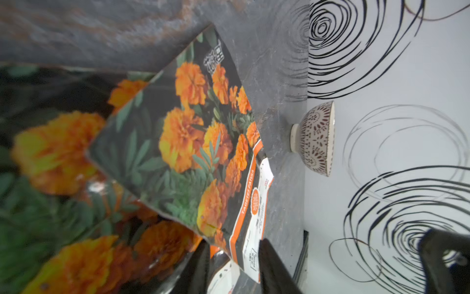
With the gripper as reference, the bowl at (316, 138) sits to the right.
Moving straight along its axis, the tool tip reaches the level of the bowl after 5.9 inches.
